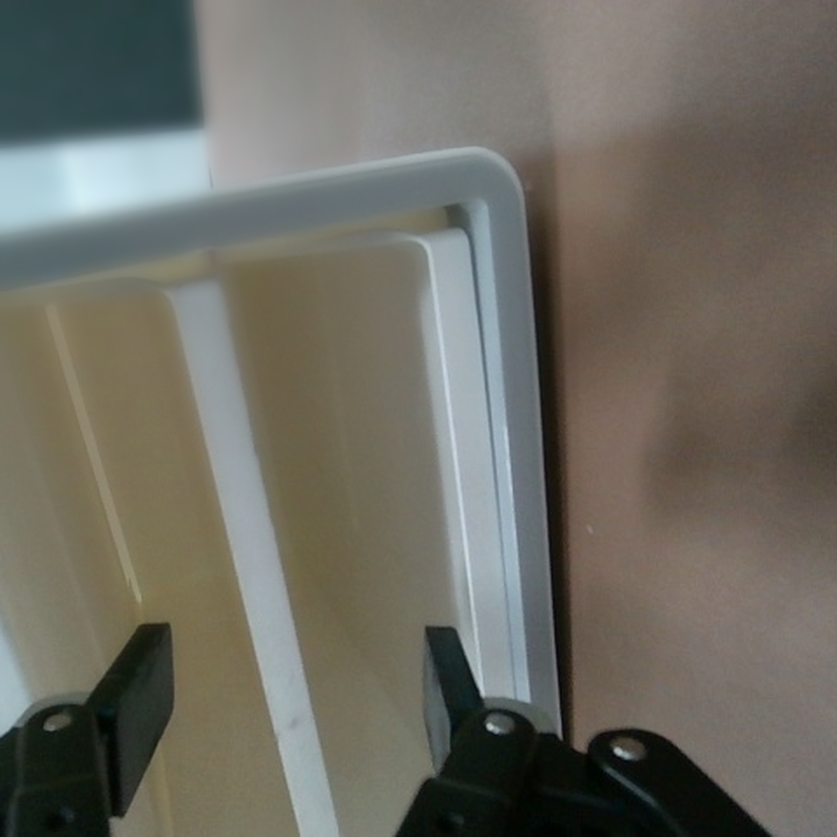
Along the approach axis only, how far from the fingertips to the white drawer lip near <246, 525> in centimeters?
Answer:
1.3 centimeters.
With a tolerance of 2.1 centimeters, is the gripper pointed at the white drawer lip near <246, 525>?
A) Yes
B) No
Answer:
B)
